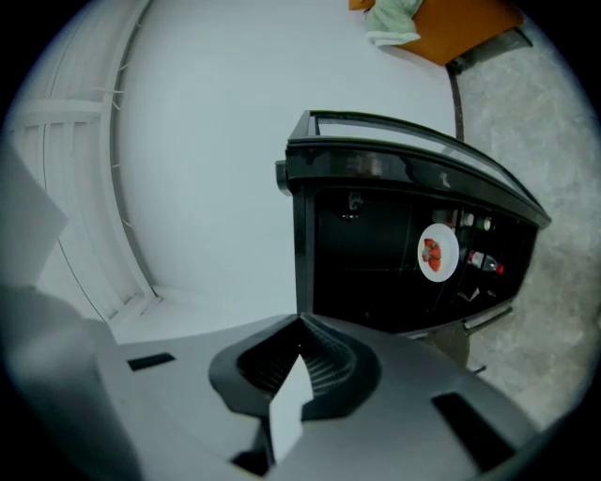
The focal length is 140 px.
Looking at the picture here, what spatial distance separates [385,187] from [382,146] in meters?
0.074

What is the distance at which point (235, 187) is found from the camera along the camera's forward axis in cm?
70.1

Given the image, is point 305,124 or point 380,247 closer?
point 305,124

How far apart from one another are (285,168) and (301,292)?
0.207 m

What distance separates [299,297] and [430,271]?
0.356 m

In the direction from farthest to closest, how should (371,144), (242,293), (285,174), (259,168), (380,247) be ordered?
(242,293) → (259,168) → (380,247) → (285,174) → (371,144)

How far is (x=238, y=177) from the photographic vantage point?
26.75 inches

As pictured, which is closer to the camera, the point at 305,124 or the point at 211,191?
the point at 305,124

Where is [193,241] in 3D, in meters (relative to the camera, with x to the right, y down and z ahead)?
(-0.752, 0.008, 0.852)

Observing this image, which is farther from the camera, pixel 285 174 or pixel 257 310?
pixel 257 310

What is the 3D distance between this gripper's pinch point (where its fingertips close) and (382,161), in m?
0.173

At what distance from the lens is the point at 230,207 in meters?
0.746

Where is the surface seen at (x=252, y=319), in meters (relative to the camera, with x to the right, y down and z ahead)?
(-0.390, 0.625, 1.002)

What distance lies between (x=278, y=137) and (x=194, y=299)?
56.25 inches

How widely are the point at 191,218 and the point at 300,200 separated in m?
0.929

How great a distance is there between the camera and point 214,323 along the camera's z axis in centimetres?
93.7

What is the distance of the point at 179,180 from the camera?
687 millimetres

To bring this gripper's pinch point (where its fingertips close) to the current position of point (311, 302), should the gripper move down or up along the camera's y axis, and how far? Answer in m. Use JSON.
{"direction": "down", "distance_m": 0.066}

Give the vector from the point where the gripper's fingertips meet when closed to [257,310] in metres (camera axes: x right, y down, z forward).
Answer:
(-0.350, 0.515, 0.954)

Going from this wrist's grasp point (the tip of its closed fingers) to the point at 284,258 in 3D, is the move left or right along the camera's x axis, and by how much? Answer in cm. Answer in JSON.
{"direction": "left", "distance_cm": 10.0}

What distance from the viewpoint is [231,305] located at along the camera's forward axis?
3.508ft

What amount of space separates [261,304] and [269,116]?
1.218m

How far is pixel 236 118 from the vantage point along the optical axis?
556 millimetres

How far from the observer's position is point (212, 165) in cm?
65.6

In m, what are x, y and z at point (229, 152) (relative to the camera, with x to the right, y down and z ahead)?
(-0.379, -0.464, 0.628)

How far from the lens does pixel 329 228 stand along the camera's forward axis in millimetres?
522

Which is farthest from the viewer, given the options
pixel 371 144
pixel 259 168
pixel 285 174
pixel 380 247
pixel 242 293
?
pixel 242 293
